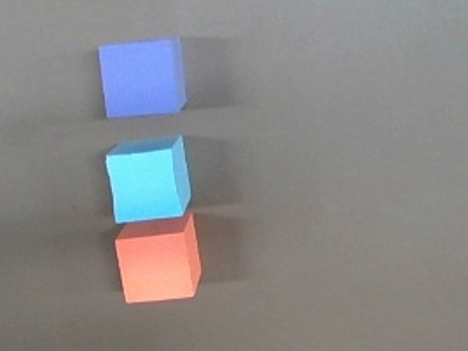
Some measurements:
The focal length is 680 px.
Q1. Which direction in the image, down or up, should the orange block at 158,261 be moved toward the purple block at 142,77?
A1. up

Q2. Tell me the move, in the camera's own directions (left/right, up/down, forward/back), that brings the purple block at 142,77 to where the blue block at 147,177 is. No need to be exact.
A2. 0 centimeters to the right / 8 centimeters down / 2 centimeters forward

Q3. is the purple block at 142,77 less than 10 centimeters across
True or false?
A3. true

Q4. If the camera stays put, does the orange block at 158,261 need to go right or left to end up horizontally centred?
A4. right

